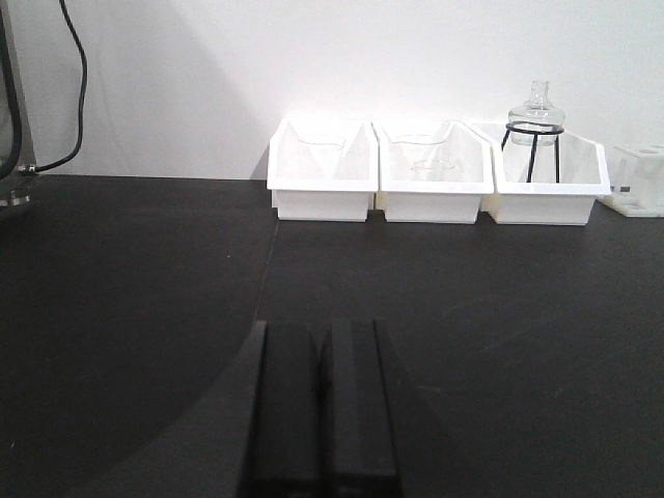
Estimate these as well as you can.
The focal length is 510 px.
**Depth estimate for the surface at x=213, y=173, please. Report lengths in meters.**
0.942

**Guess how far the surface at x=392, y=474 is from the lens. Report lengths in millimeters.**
70

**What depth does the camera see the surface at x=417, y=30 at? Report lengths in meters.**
0.847

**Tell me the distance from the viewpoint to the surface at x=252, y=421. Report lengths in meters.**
0.081

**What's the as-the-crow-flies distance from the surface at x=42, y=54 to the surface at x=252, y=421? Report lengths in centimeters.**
95.1

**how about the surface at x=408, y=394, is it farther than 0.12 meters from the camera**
no

